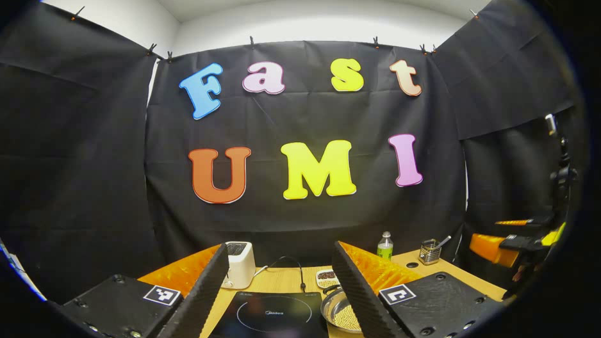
Query: Depth estimate for the spot at pixel [181, 171], please. (in centimetres)
Result: About 88.4 centimetres from the camera.
Query: Give the 3D distance separating the spot at pixel [166, 128] and the spot at pixel [301, 70]. (in centimetres)
Result: It comes to 81.6 centimetres.
Query: How far back from the lens is the spot at pixel [248, 235]? (in centimetres)
Result: Somewhere near 87.1 centimetres.
Query: What's the distance between the spot at pixel [245, 84] and the spot at pixel [277, 302]? (in centimetres)
Result: My estimate is 108.8 centimetres.
Query: I'd like the distance from the camera to the spot at pixel [301, 70]. (in centimetres)
Result: Looks like 98.9 centimetres.
Query: Let me know the depth of the spot at pixel [290, 239]. (in centimetres)
Result: The camera is 87.8 centimetres from the spot at pixel [290, 239].
Query: Based on this photo, what's the distance between the spot at pixel [181, 171] and the spot at pixel [248, 235]? (in centimetres)
Result: Roughly 47.5 centimetres.
Query: Which is more close to camera, the spot at pixel [245, 84] or the spot at pixel [277, 302]?
Result: The spot at pixel [277, 302] is nearer the lens.
